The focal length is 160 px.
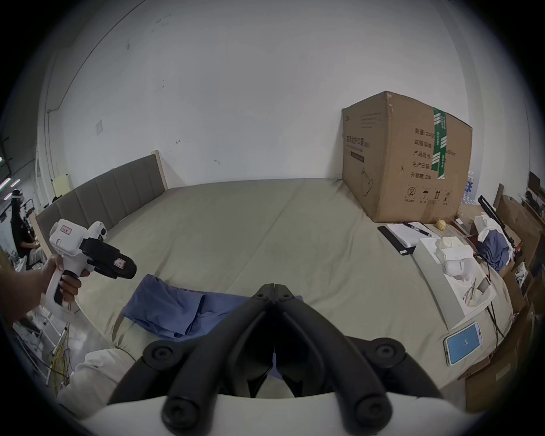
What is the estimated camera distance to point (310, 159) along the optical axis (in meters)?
1.06

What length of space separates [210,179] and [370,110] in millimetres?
1186

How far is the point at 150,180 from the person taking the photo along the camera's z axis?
1081mm

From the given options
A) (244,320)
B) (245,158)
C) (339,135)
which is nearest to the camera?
(244,320)

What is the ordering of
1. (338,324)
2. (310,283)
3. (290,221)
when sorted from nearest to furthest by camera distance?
(338,324)
(310,283)
(290,221)

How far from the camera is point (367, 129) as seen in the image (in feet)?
1.80

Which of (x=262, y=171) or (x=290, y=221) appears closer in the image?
(x=290, y=221)

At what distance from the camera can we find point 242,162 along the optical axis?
1.14 meters

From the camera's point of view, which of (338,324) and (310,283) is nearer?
(338,324)

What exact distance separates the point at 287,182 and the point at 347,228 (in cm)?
60.2

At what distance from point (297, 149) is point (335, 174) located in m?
0.33

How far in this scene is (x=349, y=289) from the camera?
1.080ft

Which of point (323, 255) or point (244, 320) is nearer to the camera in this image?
point (244, 320)

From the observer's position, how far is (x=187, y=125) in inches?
40.40

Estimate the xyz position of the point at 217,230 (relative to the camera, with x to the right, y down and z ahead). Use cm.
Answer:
(-21.1, 4.7, 59.2)

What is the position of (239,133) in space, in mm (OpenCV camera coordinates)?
(-231, -602, 1029)

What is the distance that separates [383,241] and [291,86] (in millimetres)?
1033

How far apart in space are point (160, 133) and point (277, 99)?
1.03 metres

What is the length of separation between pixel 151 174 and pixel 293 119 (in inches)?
47.61

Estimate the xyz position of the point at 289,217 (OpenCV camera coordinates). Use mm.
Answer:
(68, -4, 639)

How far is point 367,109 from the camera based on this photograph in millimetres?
509

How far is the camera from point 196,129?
103.7 centimetres

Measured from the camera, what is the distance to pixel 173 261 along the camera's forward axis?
17.59 inches
